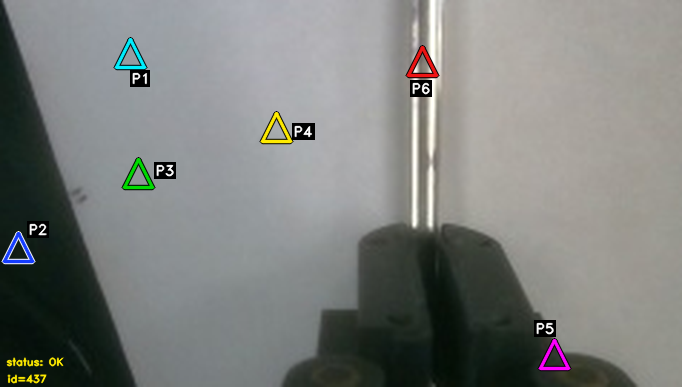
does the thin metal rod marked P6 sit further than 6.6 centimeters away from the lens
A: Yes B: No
A
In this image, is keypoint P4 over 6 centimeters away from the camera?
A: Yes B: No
A
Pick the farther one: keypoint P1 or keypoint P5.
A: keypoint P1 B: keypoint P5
A
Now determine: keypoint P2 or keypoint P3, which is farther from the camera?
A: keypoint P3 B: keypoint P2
B
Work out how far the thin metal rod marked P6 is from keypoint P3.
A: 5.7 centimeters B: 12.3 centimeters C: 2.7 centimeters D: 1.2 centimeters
A
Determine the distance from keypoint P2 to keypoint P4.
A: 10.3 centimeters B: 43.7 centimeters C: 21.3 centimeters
A
